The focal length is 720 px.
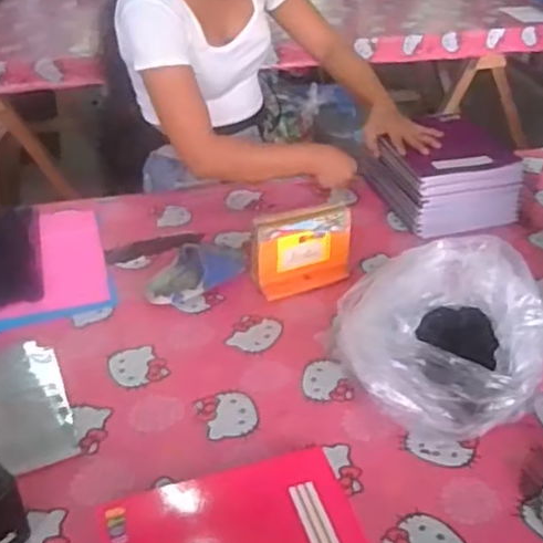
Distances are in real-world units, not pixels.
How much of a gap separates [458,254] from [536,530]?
40.0 centimetres

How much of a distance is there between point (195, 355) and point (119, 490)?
0.251 m

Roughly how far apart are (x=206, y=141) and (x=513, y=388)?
784mm

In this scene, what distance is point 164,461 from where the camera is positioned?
2.832 ft

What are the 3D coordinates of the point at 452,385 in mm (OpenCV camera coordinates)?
(216, 135, 842)

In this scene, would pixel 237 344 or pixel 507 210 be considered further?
pixel 507 210

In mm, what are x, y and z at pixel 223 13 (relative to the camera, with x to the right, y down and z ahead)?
(-91, -504, 1405)

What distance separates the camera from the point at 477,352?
3.084ft

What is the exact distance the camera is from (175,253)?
3.993 ft

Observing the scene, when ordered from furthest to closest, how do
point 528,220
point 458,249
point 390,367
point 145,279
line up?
point 528,220
point 145,279
point 458,249
point 390,367

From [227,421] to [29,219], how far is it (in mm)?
646

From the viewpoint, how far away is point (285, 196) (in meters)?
1.423

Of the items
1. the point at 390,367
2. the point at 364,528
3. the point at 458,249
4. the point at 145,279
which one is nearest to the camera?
the point at 364,528

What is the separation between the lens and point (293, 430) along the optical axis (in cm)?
90.0

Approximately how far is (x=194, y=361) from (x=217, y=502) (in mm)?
272

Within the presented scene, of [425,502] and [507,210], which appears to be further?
[507,210]

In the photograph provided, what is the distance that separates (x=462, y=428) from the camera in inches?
33.43

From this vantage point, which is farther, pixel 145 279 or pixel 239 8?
pixel 239 8

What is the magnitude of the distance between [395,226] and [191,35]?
51.2 centimetres

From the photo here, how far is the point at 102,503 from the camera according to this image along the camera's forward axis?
78.7 cm

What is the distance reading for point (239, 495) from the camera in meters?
0.784

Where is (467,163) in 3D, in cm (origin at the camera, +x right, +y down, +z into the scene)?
(35.3, -19.6, 126.3)

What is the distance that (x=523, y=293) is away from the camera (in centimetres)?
94.0
